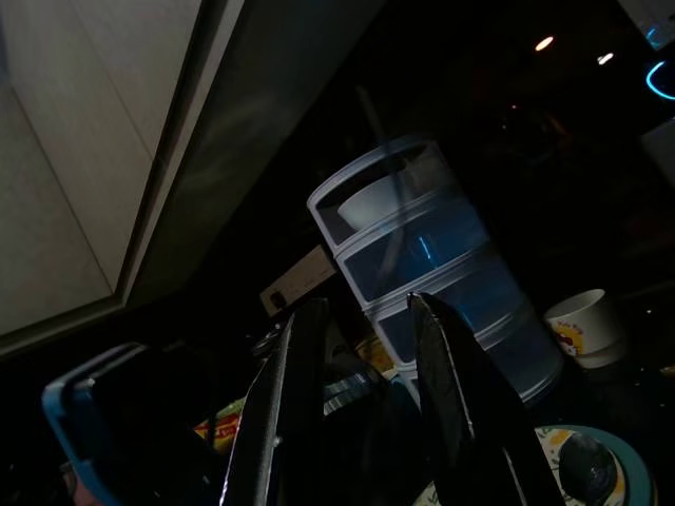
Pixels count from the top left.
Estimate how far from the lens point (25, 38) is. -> about 959 mm
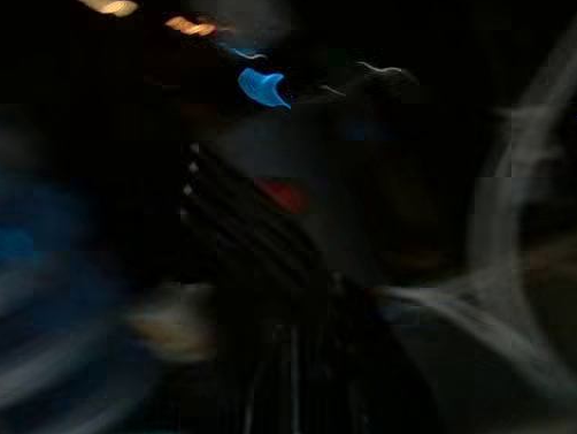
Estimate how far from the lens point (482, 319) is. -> about 446 mm
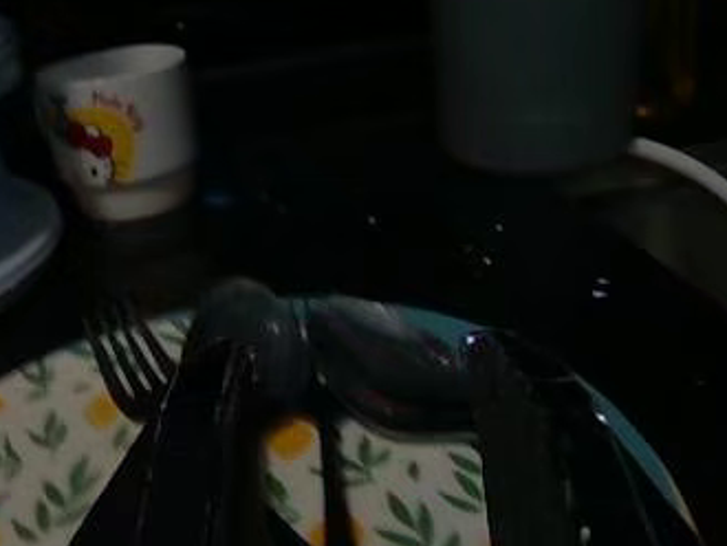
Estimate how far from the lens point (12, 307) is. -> about 391 mm
